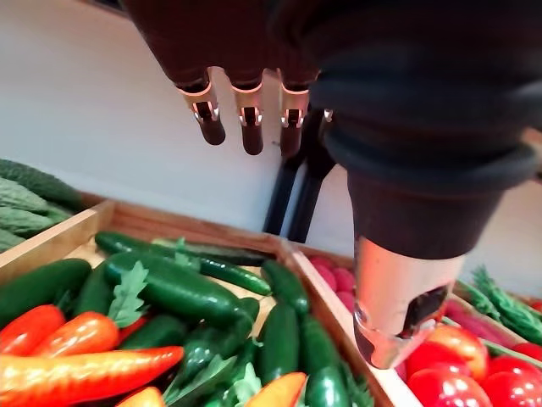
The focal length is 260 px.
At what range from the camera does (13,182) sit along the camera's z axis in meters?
0.338

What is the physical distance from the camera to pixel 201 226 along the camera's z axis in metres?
0.515

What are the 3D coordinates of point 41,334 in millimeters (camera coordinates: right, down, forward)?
(-180, 95, 191)

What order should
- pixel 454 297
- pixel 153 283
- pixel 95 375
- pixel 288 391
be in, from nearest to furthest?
pixel 288 391, pixel 95 375, pixel 153 283, pixel 454 297

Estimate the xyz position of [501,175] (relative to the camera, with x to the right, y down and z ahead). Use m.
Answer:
(0.041, -0.006, 0.047)

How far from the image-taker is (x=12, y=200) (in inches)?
12.66

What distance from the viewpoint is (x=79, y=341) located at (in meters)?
0.185

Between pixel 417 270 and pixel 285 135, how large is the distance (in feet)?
0.422

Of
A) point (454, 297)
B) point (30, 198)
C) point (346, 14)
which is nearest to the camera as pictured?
point (346, 14)

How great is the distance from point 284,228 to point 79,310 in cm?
46.6

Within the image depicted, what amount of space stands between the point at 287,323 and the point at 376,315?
219 millimetres

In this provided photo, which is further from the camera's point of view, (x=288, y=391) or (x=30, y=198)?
(x=30, y=198)

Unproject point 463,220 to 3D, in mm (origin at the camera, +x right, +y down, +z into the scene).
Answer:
(38, 2, 52)

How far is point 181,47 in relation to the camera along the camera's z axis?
0.237 feet

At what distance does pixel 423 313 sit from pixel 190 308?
0.704 feet

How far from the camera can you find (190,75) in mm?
103

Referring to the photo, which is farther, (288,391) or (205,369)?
(205,369)

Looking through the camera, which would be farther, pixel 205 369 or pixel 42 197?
pixel 42 197

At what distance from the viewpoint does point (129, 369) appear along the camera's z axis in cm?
17.3

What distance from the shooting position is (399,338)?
90 mm

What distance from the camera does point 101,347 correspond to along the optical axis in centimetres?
19.2

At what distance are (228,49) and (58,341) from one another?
0.226 metres

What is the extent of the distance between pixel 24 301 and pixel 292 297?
0.905 ft
